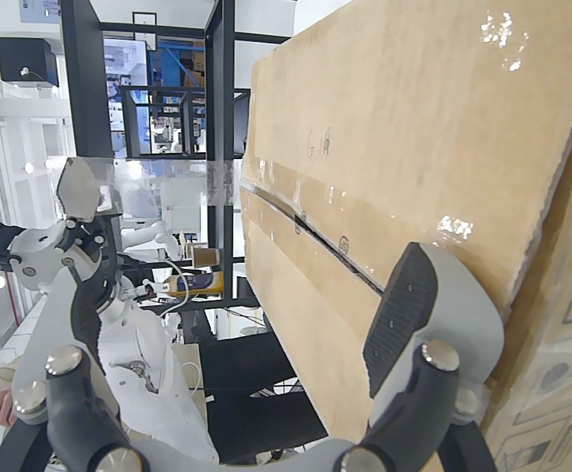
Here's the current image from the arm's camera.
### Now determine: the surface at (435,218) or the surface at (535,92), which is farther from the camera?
surface at (435,218)

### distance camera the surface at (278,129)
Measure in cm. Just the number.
25.8

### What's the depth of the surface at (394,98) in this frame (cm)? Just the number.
12.7

